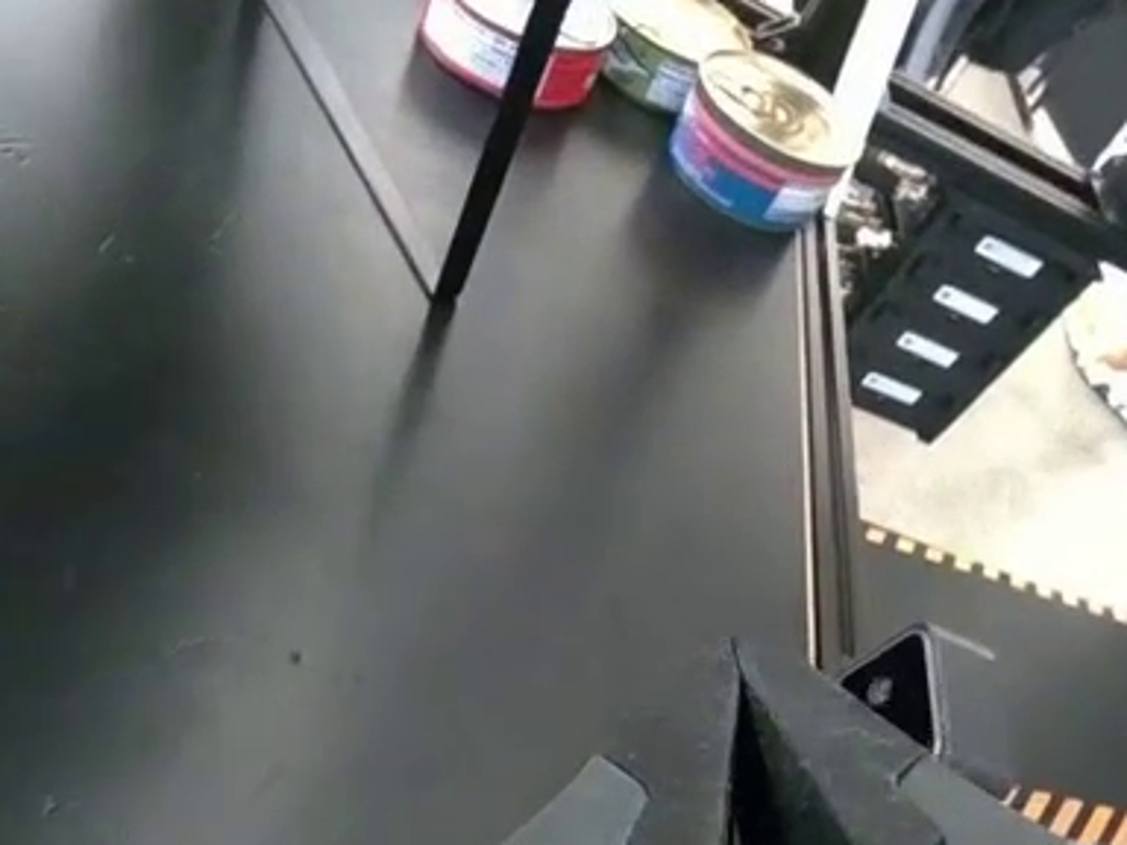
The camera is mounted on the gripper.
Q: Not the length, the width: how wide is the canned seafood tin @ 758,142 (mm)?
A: 79 millimeters.
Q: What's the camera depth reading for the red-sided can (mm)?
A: 405 millimeters.
